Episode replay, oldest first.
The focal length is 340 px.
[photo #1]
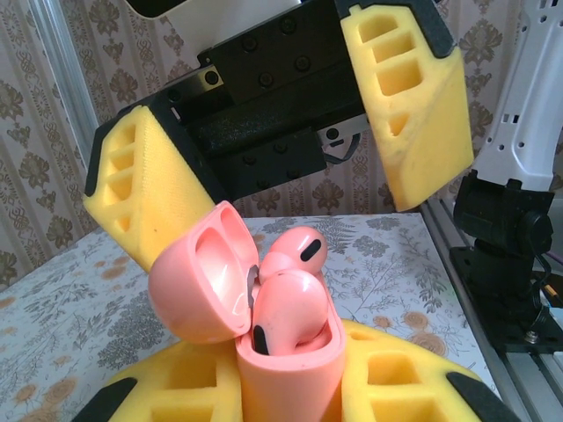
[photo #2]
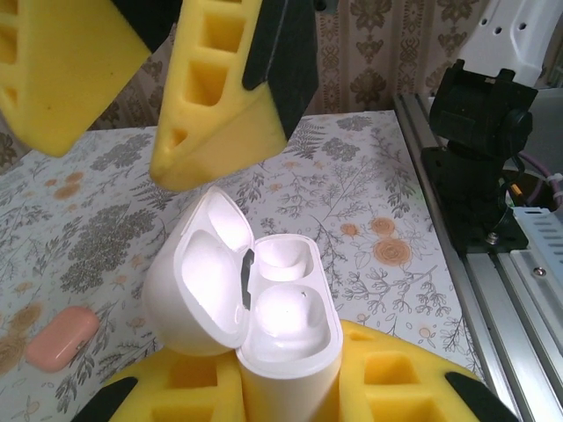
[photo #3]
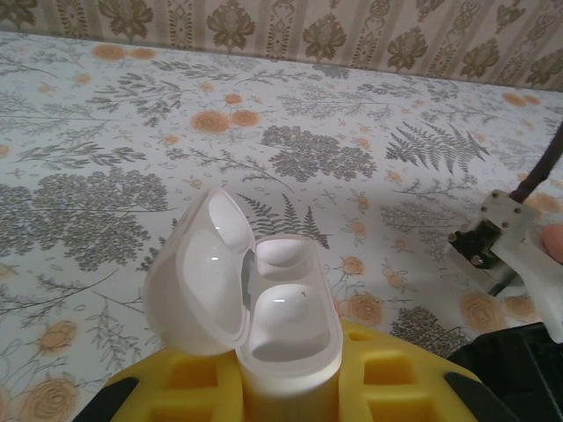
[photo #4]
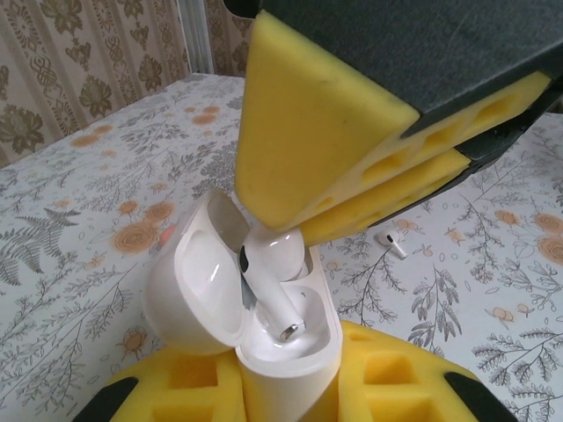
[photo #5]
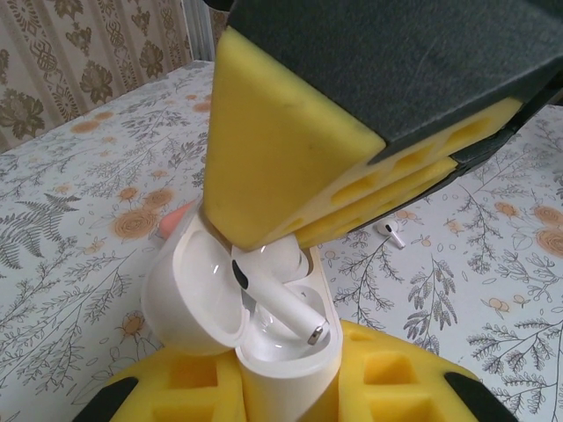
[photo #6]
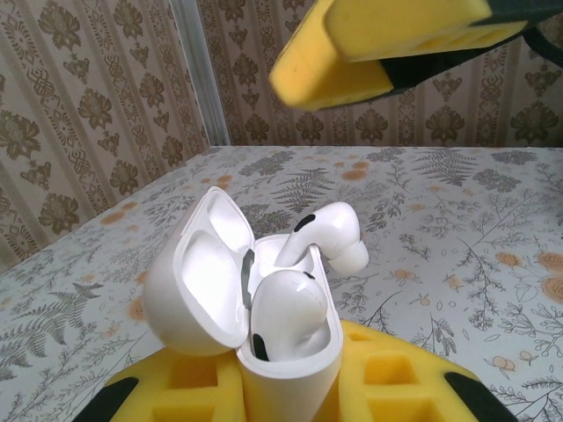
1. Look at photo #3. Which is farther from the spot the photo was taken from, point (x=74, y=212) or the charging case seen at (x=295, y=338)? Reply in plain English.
Point (x=74, y=212), it's more distant.
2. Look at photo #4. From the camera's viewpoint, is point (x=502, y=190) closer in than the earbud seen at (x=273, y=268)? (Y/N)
N
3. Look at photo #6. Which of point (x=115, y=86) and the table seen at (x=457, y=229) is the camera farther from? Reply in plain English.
Point (x=115, y=86) is further away.
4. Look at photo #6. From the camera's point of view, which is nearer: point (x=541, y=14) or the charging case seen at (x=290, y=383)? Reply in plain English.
It looks like the charging case seen at (x=290, y=383) is nearer.
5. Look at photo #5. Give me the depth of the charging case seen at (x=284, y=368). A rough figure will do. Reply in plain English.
Somewhere near 0.06 m.
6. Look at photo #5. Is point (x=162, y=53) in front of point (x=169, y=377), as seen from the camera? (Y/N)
N
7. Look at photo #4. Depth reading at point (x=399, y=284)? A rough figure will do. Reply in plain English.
Maybe 0.28 m.
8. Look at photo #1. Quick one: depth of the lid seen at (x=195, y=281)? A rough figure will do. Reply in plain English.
0.06 m.
